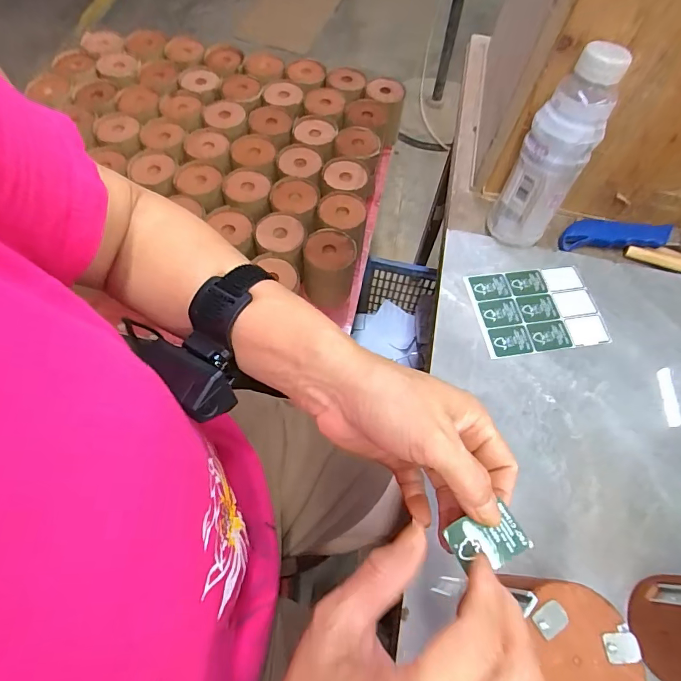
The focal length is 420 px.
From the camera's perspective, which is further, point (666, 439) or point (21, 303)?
point (666, 439)

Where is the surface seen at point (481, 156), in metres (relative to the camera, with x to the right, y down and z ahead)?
(0.176, -0.230, 0.528)

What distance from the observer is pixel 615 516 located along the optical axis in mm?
375

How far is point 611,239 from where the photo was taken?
507mm

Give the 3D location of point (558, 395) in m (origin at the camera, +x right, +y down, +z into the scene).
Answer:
(0.217, 0.054, 0.421)

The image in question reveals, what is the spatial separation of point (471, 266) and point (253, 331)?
0.308 metres

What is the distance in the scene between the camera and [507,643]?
18.3 centimetres

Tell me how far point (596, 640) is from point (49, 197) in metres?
0.387

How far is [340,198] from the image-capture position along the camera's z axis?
72.6 cm

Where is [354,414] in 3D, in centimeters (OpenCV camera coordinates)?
(0.8, 4.2, 24.2)

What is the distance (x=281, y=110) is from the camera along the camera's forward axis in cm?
82.6

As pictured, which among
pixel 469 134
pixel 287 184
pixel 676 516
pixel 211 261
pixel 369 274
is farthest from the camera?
pixel 369 274

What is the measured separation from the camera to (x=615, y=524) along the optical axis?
1.221 ft

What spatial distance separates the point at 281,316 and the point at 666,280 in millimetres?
483

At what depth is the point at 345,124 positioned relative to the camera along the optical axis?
82.7 cm

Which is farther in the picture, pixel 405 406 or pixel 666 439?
pixel 666 439

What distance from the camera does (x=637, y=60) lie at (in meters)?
0.383

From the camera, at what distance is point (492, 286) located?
0.474 meters

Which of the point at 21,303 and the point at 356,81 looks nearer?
the point at 21,303

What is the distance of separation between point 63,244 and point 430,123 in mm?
1642

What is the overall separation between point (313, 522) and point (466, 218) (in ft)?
1.350

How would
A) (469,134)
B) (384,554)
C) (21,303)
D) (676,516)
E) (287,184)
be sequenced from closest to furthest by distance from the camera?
(21,303)
(384,554)
(676,516)
(469,134)
(287,184)

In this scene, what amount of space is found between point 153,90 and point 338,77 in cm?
37.3
